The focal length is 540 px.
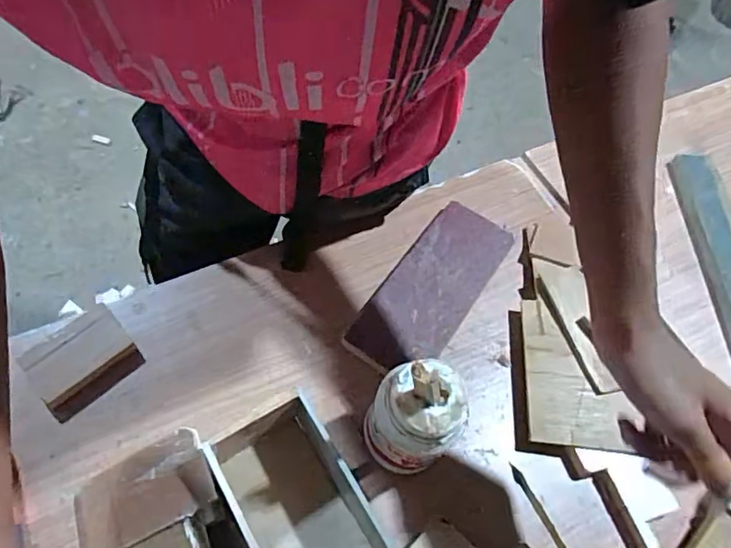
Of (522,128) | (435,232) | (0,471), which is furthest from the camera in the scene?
(522,128)

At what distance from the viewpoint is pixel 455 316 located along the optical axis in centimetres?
61.2

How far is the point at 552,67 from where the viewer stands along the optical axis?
42.3cm

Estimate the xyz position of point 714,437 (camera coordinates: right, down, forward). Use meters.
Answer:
(0.224, 0.106, 0.369)

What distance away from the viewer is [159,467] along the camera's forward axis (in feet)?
1.514

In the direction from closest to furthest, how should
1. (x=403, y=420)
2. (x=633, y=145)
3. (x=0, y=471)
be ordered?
(x=0, y=471), (x=633, y=145), (x=403, y=420)

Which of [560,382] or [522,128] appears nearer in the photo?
[560,382]

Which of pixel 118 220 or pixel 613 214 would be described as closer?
pixel 613 214

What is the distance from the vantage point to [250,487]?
1.626 feet

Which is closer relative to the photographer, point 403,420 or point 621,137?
point 621,137

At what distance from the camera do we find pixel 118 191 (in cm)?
160.5

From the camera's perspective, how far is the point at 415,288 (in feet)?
2.047

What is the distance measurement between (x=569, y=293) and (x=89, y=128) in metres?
1.577

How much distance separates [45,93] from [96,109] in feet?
0.503

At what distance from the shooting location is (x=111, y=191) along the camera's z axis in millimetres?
1587

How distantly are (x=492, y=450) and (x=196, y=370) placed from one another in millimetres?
314

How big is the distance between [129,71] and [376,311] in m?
0.359

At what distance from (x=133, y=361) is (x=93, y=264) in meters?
1.046

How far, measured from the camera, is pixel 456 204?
2.280ft

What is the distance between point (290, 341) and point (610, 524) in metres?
0.360

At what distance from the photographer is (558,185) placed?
74.8cm

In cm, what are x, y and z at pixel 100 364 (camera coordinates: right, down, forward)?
(-27.7, 9.5, 54.4)

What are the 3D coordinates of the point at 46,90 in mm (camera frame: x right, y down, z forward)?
(-990, -570, 1600)
